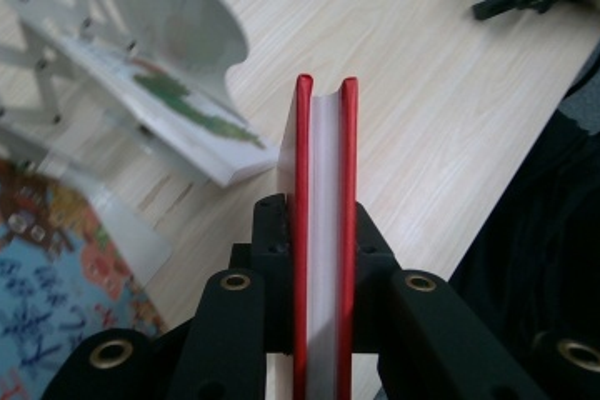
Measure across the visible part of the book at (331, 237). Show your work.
Physical size ≈ 1.3 cm
Opposite edges: (292, 237), (354, 237)
Size in the image = 354 − 292 = 62 px
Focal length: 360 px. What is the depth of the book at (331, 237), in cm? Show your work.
Distance = focal length × physical size / size in the image = 360 × 1.3 / 62 = 7.5 cm
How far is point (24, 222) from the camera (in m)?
0.243
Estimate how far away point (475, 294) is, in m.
0.422
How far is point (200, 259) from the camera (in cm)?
35.2
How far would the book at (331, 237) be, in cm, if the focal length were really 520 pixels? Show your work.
Distance = focal length × physical size / size in the image = 520 × 1.3 / 62 = 10.9 cm
